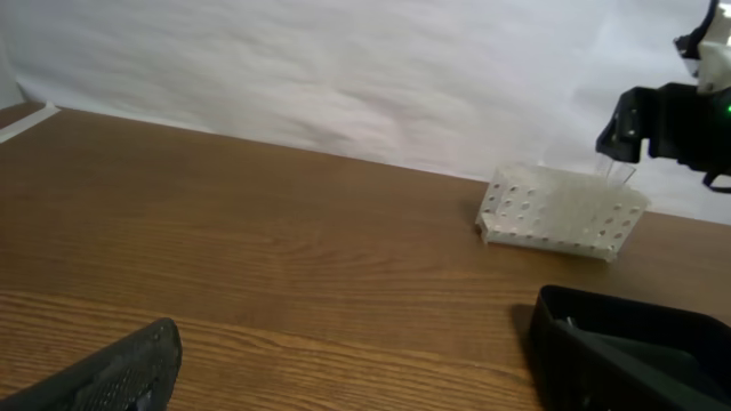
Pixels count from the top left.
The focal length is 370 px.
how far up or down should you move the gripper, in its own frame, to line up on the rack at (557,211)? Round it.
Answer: 14 centimeters down
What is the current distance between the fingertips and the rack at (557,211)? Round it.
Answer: 44 centimeters
